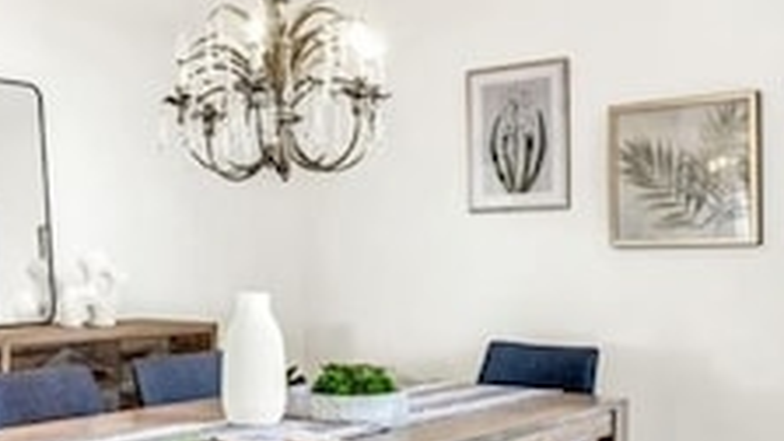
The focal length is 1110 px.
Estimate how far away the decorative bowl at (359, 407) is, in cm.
257.8
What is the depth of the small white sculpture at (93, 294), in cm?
399.6
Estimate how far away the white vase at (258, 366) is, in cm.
248.0
